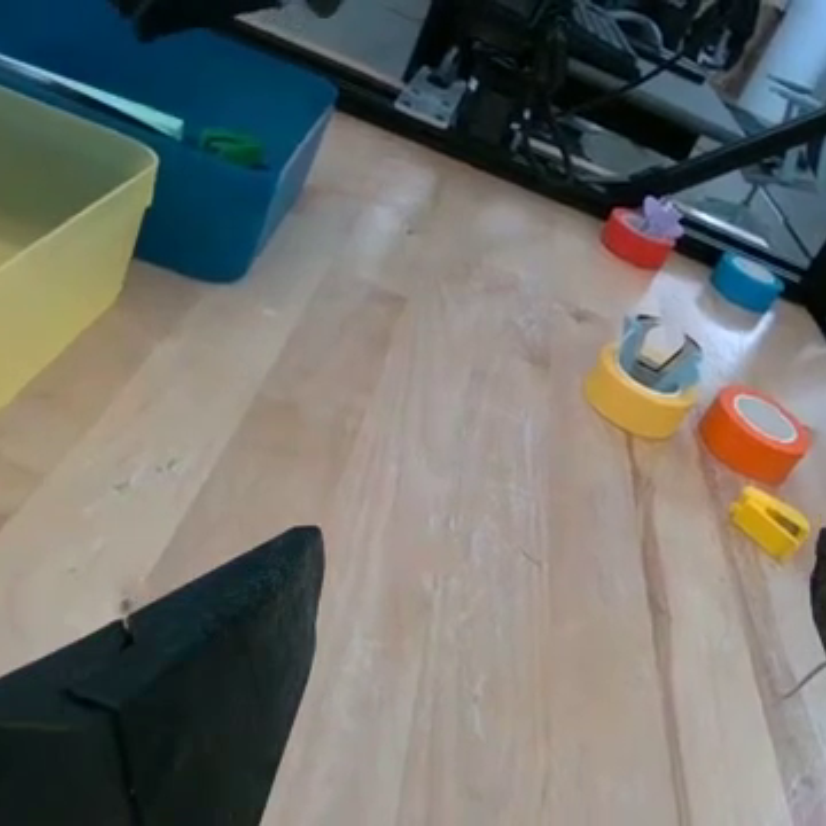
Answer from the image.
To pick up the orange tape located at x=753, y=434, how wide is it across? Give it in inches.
2.4 in
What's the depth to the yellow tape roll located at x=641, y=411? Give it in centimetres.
41.4 cm
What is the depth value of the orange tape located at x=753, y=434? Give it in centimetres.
42.5 cm
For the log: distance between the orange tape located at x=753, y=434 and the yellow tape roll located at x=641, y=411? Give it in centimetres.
6.9 cm
